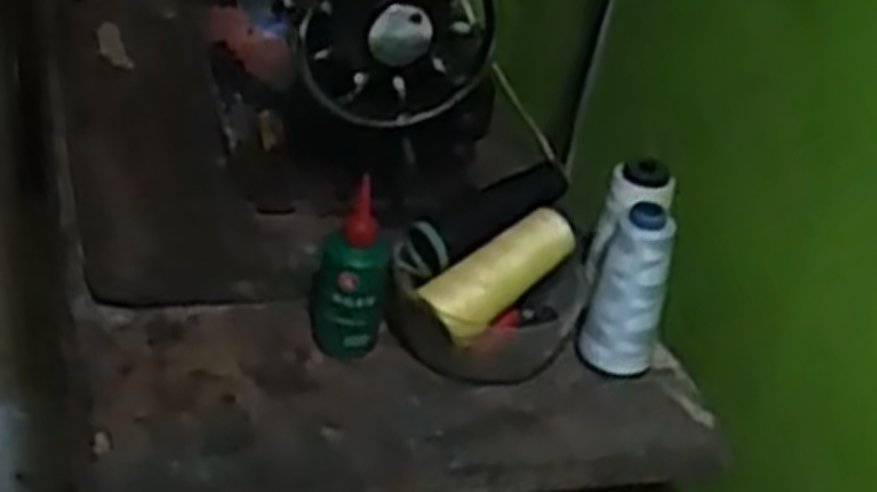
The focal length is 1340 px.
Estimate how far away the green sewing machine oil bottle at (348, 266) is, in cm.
83.0
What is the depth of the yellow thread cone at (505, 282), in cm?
84.1
